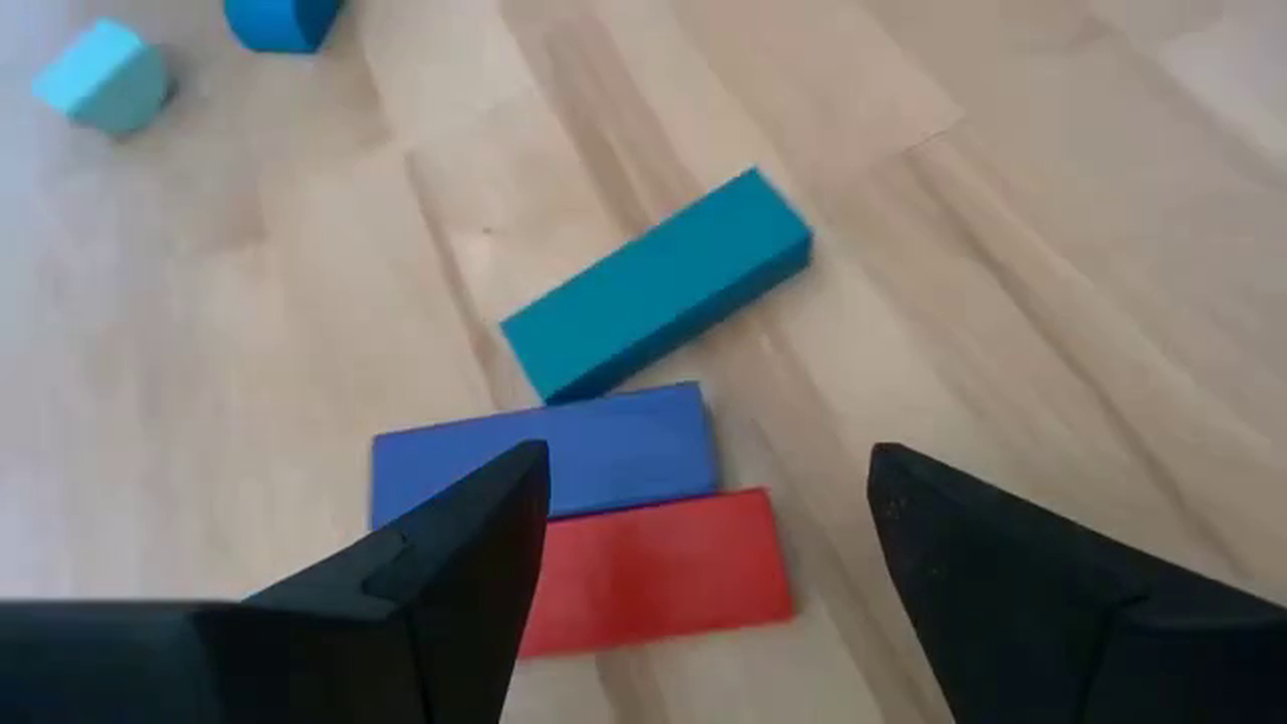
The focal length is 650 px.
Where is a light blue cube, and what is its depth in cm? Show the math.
Pixel: (105, 83)
Opposite edges: (76, 121), (141, 39)
Apparent size = √((141 − 76)² + (121 − 39)²) = 105 px
True size ≈ 3.5 cm
Distance from the camera = focal length × true size ÷ apparent size = 650 × 3.5 ÷ 105 = 21.7 cm
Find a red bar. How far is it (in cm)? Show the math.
Pixel: (658, 572)
Opposite edges: (638, 510), (658, 637)
Apparent size = √((658 − 638)² + (637 − 510)²) = 129 px
True size ≈ 2.3 cm
Distance from the camera = focal length × true size ÷ apparent size = 650 × 2.3 ÷ 129 = 11.6 cm
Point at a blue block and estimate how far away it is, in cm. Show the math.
Pixel: (676, 280)
Opposite edges: (527, 372), (791, 210)
Apparent size = √((791 − 527)² + (372 − 210)²) = 310 px
True size ≈ 6.9 cm
Distance from the camera = focal length × true size ÷ apparent size = 650 × 6.9 ÷ 310 = 14.5 cm
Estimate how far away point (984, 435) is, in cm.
13.4
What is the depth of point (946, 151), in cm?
16.1
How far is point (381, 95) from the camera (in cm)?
20.8
